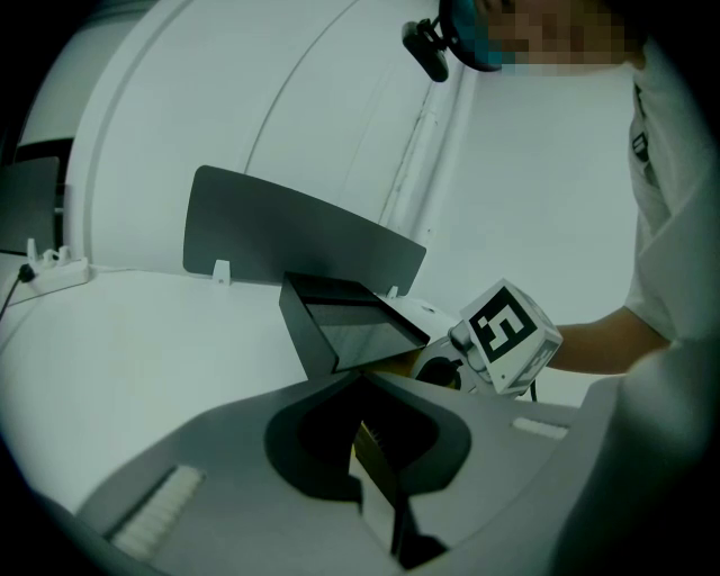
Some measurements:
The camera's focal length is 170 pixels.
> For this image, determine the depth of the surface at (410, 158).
55.1 centimetres.
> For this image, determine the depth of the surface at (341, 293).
34.9 centimetres.
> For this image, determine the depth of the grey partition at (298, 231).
39.7 centimetres.
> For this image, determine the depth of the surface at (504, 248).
65.1 centimetres.
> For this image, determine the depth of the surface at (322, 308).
28.9 centimetres.
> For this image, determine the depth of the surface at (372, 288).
63.5 centimetres.
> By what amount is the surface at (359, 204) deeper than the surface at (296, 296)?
Looks like 33.0 centimetres.
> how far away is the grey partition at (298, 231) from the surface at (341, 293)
Close to 19.6 centimetres.
